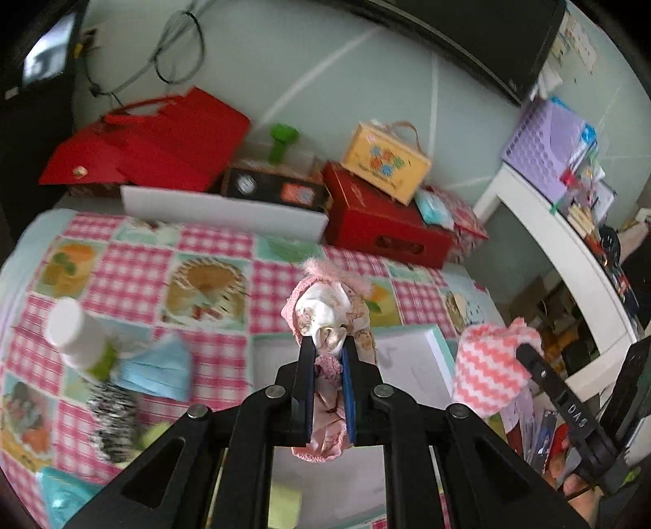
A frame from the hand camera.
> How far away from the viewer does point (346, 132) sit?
609 millimetres
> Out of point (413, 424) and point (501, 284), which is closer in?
Point (413, 424)
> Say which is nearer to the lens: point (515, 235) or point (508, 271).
Point (515, 235)
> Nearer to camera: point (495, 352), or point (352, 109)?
Point (495, 352)
